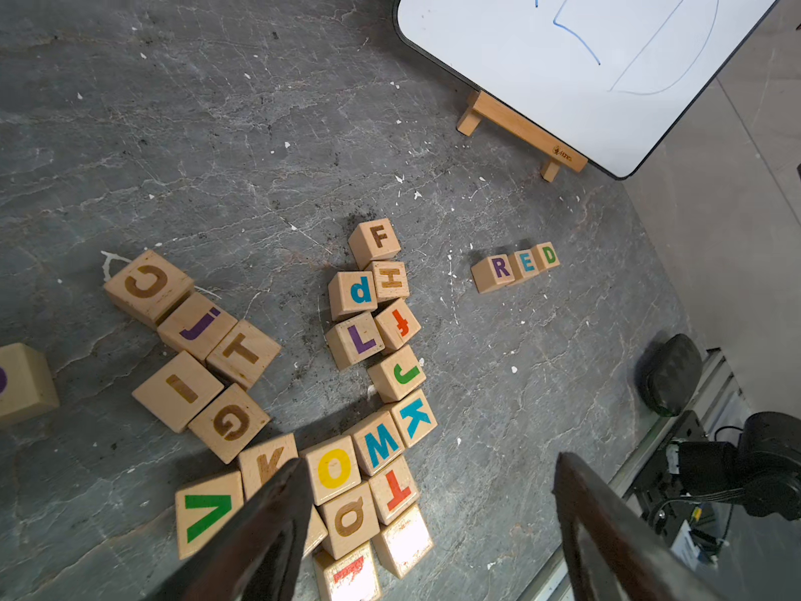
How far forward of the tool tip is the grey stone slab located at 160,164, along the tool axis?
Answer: 193 millimetres
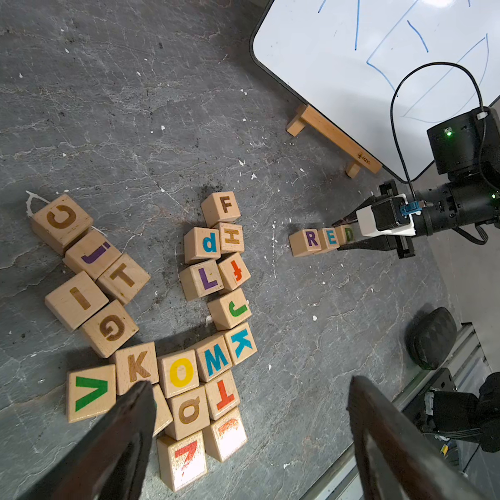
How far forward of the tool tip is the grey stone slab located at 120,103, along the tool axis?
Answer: 279 millimetres
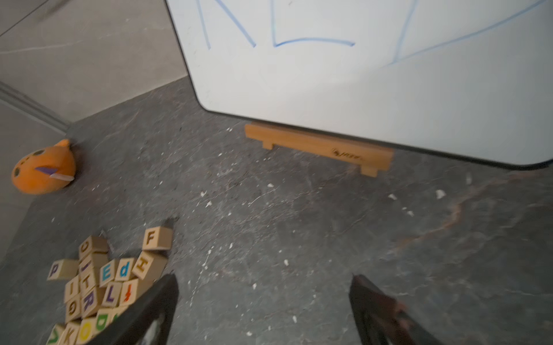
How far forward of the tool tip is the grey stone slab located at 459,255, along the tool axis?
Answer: 81 millimetres
